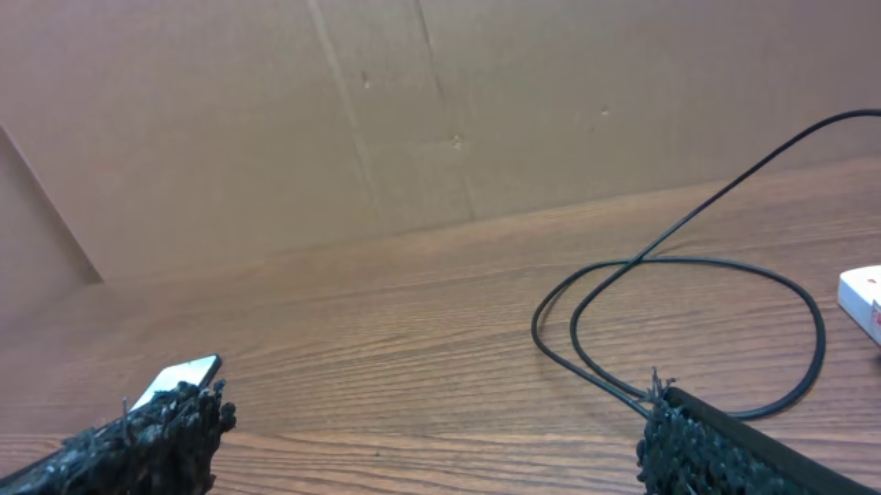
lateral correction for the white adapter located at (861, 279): right
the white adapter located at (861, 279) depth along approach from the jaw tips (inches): 7.6
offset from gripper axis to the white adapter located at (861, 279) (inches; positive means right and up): (11.2, -2.9)
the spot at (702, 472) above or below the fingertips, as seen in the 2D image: below
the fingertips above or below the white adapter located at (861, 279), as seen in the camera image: below
